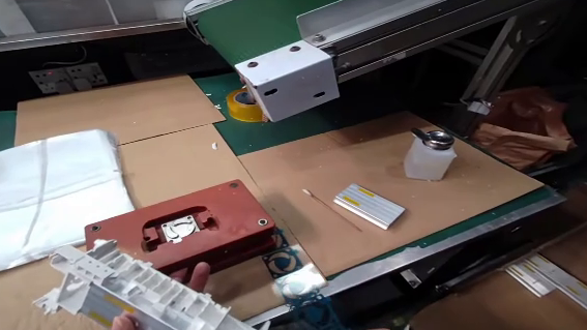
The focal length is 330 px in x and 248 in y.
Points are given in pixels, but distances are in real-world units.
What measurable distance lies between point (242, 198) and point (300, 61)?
0.240m

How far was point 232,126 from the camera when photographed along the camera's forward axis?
66.3cm

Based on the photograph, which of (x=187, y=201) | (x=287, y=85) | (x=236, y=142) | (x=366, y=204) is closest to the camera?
(x=287, y=85)

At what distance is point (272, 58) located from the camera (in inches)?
15.72

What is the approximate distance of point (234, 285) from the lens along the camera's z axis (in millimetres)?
416

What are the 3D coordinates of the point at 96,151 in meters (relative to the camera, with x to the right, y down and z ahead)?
(-0.353, -0.032, 0.568)

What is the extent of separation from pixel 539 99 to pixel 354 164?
2.526 feet

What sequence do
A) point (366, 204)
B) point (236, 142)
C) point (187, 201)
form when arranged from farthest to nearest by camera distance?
1. point (236, 142)
2. point (366, 204)
3. point (187, 201)

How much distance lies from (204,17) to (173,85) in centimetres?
24.3

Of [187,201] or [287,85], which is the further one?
[187,201]

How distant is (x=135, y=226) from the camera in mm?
400

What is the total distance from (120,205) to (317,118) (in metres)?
0.424

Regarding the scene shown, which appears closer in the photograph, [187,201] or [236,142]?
[187,201]

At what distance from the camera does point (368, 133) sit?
2.158ft

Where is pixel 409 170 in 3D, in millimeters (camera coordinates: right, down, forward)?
(186, 9, 554)

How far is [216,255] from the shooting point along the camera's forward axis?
38.6 cm

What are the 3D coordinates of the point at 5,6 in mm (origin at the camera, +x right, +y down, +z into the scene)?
(-505, -370, 520)

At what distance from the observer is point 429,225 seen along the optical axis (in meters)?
0.487

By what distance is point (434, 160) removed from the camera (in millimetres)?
517

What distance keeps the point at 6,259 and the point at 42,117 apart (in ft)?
1.375

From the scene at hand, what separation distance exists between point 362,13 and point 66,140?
574 mm

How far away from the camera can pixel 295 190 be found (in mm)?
529
